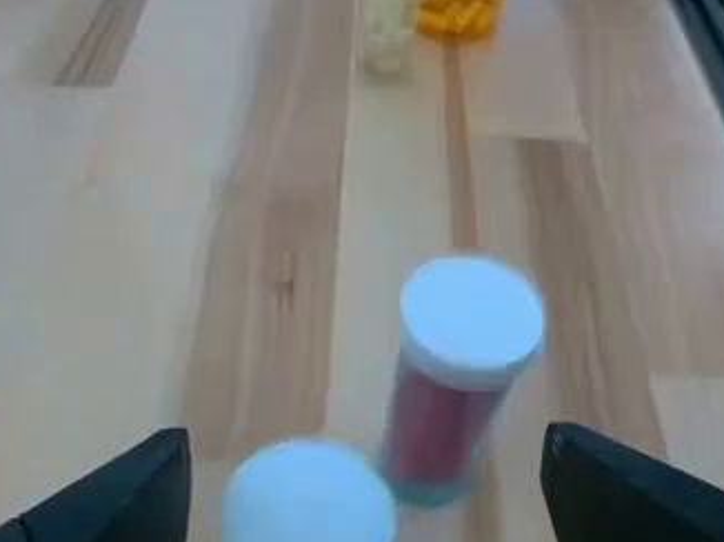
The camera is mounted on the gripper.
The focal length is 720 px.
- Scanning the photo from the right edge inward, does the white cap near (309, 507) show up later than the white-capped pinkish-red bottle near (474, 307)?
= yes
- Going left to right through the image, is the white cap near (309, 507) the first of the white-capped pinkish-red bottle near (474, 307) and the white cap near (309, 507) you would count?
= yes
